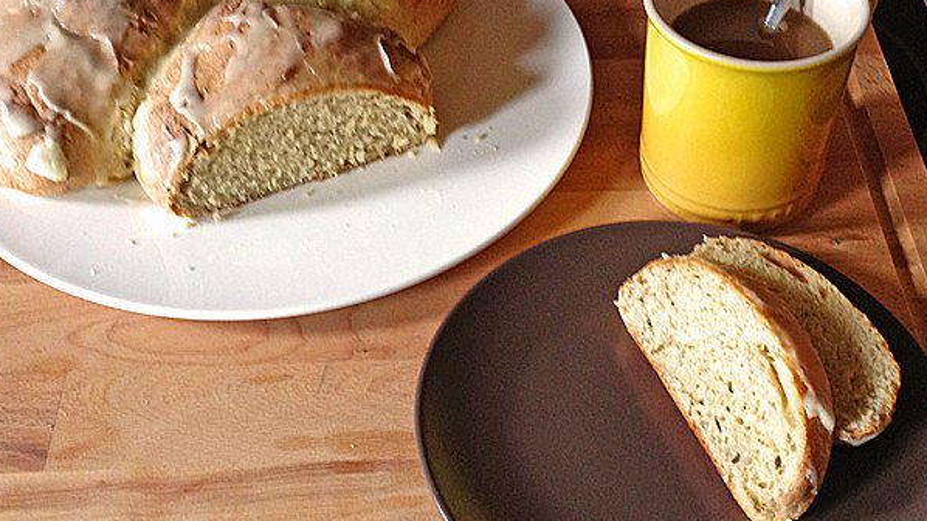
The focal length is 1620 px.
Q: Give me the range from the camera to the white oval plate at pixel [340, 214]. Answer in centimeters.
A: Roughly 65.5 cm
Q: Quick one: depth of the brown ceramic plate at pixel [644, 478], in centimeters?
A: Roughly 58.3 cm
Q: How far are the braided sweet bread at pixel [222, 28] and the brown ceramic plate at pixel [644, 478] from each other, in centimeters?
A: Roughly 24.1 cm
